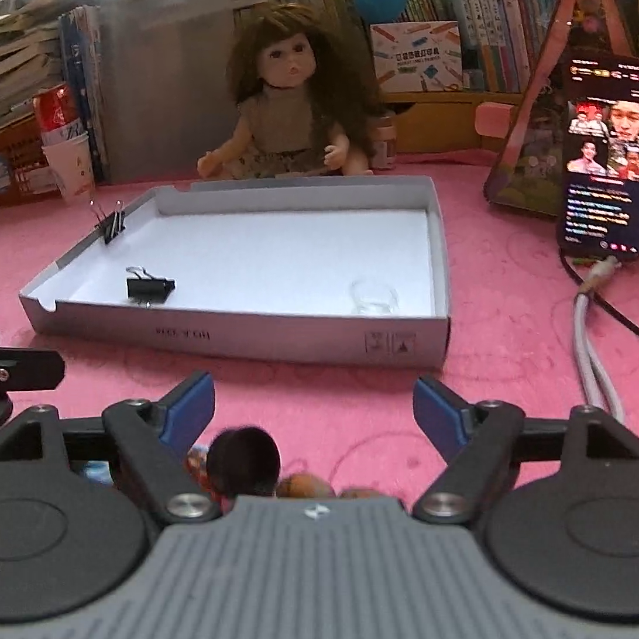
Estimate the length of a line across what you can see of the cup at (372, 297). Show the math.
Physical size ≈ 3.2 cm
Edges: (351, 297), (397, 297)
Size in the image = 397 - 351 = 46 px
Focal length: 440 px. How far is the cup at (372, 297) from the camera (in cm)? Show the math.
Distance from the camera = focal length × physical size / size in the image = 440 × 3.2 / 46 = 30.6 cm
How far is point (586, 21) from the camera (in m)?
0.27
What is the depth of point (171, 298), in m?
0.32
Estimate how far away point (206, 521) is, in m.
0.05
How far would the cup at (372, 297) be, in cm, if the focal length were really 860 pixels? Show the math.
Distance from the camera = focal length × physical size / size in the image = 860 × 3.2 / 46 = 59.8 cm
